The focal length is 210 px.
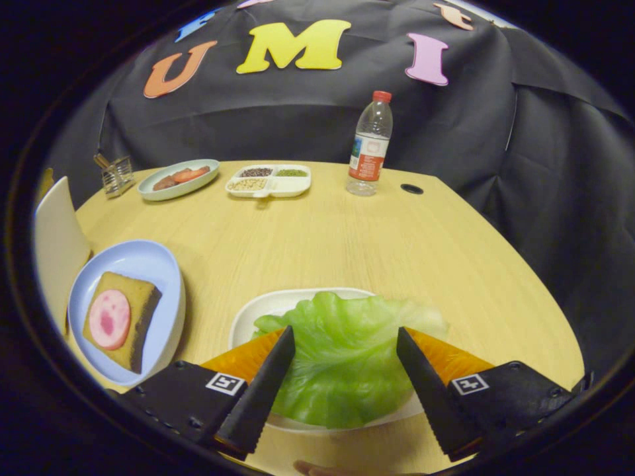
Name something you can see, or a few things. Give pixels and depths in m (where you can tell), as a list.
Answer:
- blue plate [149,261]
- leafy greens [347,360]: 0.117 m
- worktop [354,238]: 0.281 m
- divided dish [269,180]: 0.399 m
- bread [137,293]
- pale green plate [178,178]: 0.396 m

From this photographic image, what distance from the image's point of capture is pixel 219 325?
16.0 centimetres

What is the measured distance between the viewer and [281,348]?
0.361 ft

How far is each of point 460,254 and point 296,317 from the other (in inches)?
9.59

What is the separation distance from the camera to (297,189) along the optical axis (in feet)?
1.25

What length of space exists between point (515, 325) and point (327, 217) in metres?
0.32

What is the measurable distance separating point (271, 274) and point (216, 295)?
0.213ft

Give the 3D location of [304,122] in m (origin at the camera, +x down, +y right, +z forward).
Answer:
(-0.427, -0.059, 0.595)

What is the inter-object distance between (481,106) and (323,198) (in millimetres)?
749

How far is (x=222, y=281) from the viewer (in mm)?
206

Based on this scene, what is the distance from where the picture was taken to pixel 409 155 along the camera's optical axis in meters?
0.66

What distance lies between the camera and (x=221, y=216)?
320mm

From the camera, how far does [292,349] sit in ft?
0.41

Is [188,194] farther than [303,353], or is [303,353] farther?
[188,194]

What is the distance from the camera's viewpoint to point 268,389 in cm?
7.8

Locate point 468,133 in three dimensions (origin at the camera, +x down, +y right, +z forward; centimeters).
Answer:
(-45.4, 52.9, 54.0)

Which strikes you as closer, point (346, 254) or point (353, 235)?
point (346, 254)

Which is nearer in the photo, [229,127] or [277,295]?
[277,295]
